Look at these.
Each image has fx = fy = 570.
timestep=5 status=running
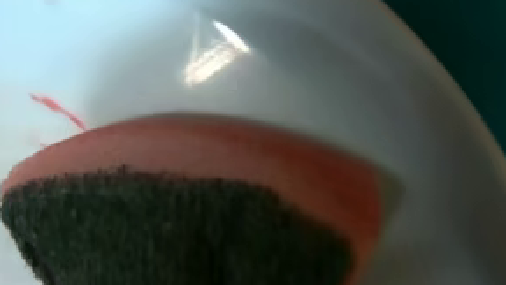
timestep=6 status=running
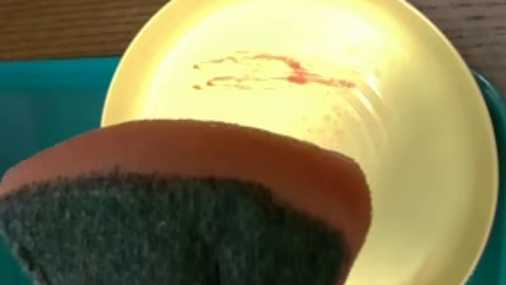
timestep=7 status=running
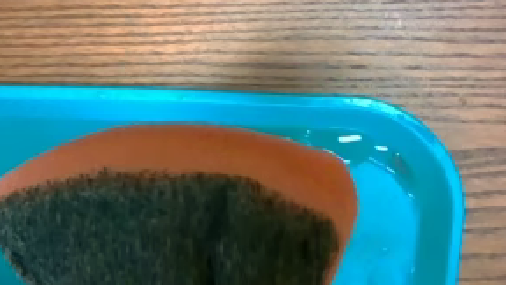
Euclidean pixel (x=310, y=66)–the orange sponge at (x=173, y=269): 19 cm
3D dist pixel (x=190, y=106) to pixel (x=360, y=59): 7 cm
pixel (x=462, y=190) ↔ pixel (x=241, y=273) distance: 18 cm
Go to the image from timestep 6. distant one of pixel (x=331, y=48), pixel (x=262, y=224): pixel (x=331, y=48)
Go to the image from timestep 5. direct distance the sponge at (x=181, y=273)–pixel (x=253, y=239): 1 cm
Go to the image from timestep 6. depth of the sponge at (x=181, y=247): 8 cm
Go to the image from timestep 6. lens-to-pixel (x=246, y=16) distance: 27 cm
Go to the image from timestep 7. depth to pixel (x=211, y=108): 25 cm
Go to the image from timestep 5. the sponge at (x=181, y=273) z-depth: 8 cm
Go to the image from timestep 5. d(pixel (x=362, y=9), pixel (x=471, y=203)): 3 cm
